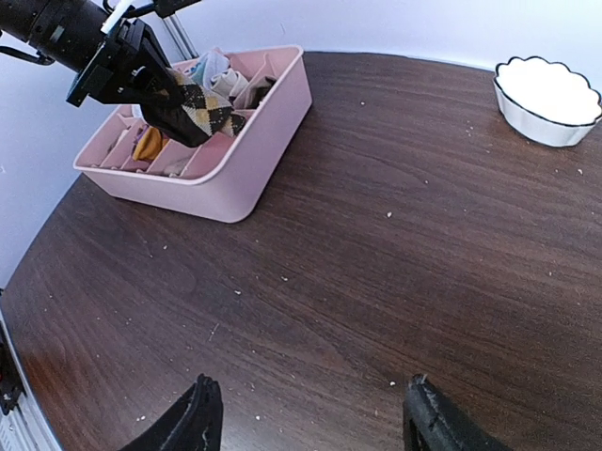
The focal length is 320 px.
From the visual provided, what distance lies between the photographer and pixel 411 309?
239mm

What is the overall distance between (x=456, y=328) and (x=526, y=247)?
0.325 feet

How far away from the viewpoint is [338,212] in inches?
12.16

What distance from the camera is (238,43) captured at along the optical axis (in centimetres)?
62.1

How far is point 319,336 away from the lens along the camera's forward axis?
0.812ft

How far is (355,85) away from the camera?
421mm

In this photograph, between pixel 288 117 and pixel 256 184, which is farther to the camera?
pixel 288 117

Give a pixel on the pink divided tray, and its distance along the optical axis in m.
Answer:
[227,188], 0.290 m

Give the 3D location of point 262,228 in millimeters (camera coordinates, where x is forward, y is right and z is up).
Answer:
(324, -43, -5)

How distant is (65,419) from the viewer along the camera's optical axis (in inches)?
9.93

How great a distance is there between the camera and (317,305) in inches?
10.34

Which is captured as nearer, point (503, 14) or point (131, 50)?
point (131, 50)

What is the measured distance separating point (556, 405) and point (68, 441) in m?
0.483

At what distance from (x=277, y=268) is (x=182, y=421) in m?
0.229

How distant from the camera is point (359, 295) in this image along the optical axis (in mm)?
258

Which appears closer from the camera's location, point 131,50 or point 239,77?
point 131,50

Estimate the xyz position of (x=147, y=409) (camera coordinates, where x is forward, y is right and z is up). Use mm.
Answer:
(244, -152, -178)

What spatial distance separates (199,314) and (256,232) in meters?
0.100

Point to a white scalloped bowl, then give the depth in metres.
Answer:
(547, 94), 0.303 metres
